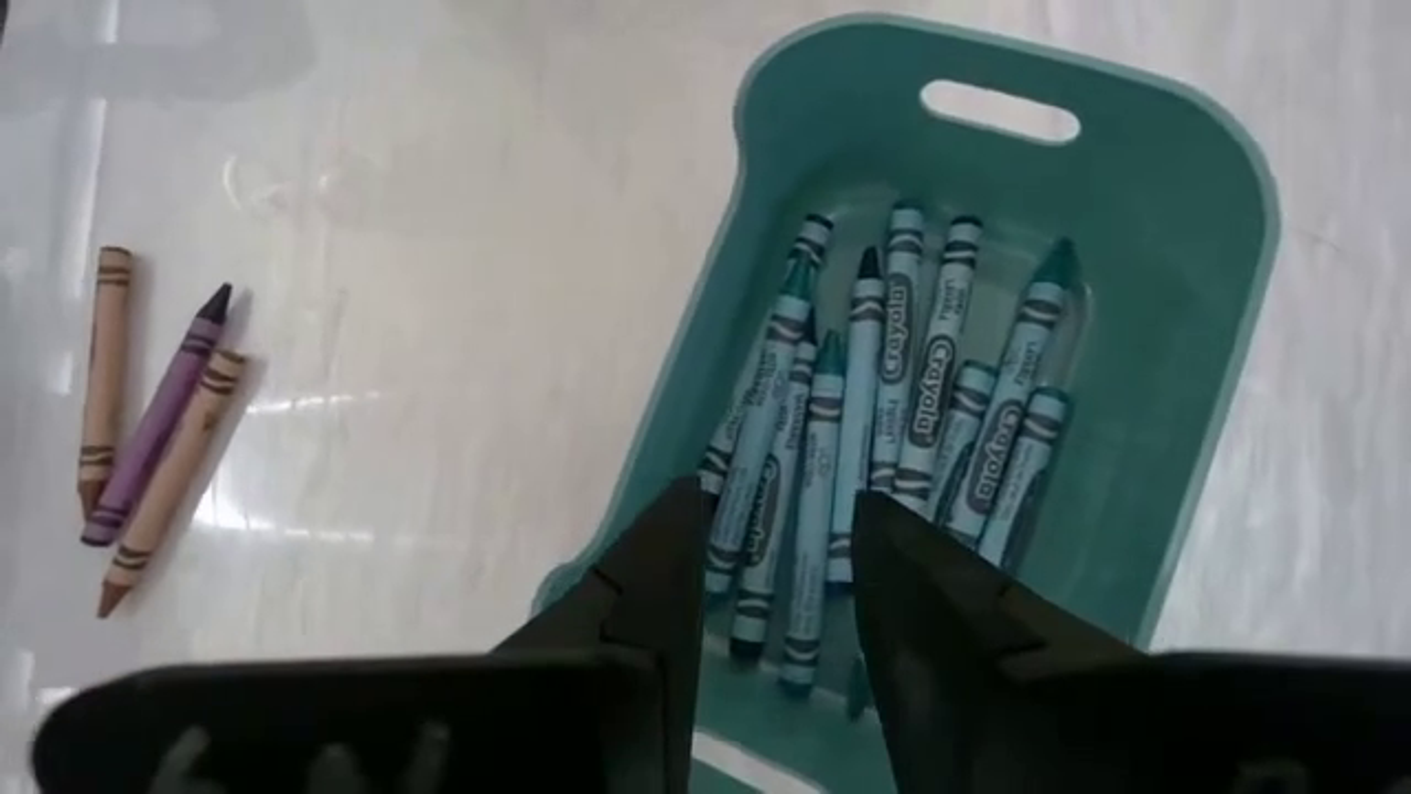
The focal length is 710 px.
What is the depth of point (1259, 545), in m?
0.170
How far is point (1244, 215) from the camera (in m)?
0.127
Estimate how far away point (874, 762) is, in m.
0.155
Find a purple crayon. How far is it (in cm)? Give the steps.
Position in the image: (139, 455)
Opposite edges: (95, 544), (224, 285)
Size in pixels = sqrt((224 - 95)**2 + (544 - 285)**2) = 289 px
Actual size ~ 9.2 cm
Distance = focal length * actual size / size in pixels = 710 * 9.2 / 289 = 22.6 cm
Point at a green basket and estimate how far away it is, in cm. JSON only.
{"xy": [1154, 188], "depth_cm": 14.6}
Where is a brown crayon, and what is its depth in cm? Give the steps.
Position in the image: (208, 404)
Opposite edges: (105, 616), (232, 354)
Size in pixels = sqrt((232 - 105)**2 + (616 - 354)**2) = 291 px
Actual size ~ 9.2 cm
Distance = focal length * actual size / size in pixels = 710 * 9.2 / 291 = 22.4 cm
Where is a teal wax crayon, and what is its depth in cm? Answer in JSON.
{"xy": [1046, 296], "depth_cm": 18.0}
